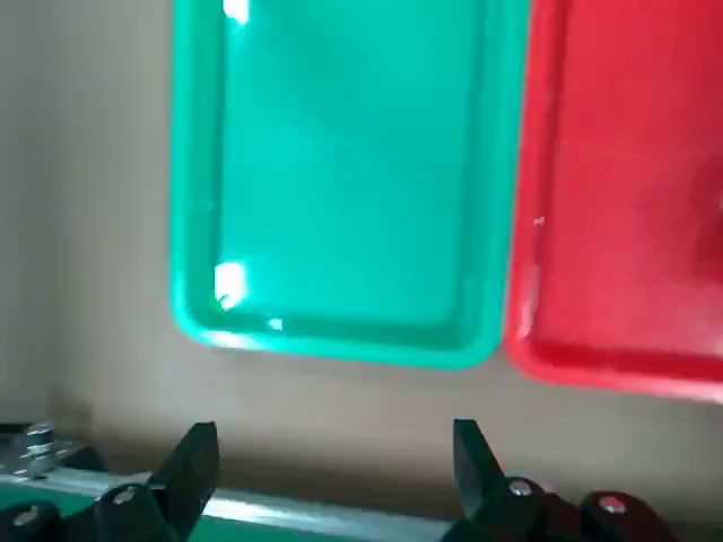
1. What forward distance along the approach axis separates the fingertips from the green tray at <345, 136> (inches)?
About 8.3 inches
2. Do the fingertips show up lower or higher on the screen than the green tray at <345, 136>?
Lower
